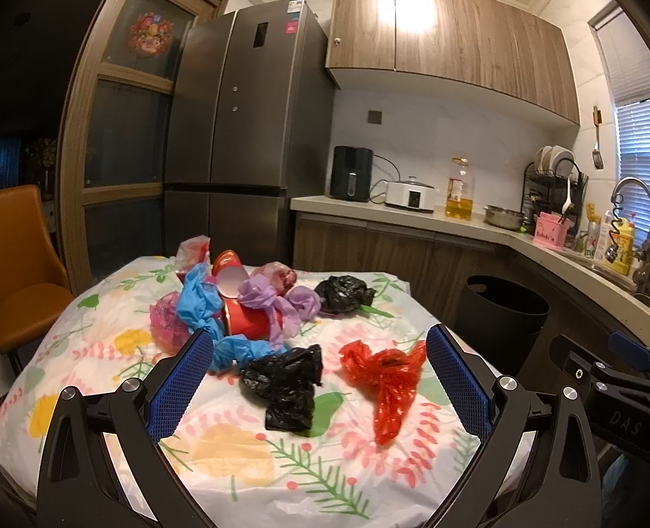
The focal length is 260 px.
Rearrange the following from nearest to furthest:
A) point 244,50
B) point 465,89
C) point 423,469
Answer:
point 423,469, point 244,50, point 465,89

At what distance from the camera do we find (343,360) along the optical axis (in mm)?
321

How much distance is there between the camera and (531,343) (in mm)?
396

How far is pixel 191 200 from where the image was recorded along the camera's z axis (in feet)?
3.659

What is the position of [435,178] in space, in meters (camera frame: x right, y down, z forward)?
(0.673, -0.510, 1.420)

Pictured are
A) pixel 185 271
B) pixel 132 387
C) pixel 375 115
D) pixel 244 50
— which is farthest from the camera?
pixel 375 115

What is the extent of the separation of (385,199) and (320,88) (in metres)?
0.694

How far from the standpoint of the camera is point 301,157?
1134 mm

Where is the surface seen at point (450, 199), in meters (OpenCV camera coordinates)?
(0.674, -0.341, 1.262)

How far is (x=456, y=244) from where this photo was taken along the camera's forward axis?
995mm

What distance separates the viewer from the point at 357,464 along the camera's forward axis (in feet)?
0.660

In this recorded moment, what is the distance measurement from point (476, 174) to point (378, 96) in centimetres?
78.5

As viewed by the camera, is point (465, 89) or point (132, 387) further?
point (465, 89)

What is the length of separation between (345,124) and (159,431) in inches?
67.09

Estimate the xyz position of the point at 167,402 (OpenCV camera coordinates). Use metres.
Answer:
(-0.051, 0.046, 0.065)

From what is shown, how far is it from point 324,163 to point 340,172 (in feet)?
0.703

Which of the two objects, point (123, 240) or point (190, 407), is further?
point (123, 240)

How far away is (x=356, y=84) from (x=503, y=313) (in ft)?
4.859

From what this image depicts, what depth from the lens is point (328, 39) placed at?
1.046 metres

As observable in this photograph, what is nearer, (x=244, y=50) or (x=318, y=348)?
(x=318, y=348)

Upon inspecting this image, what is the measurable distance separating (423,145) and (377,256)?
32.89 inches

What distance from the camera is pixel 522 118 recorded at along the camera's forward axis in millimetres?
1095

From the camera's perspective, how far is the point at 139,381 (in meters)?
0.064
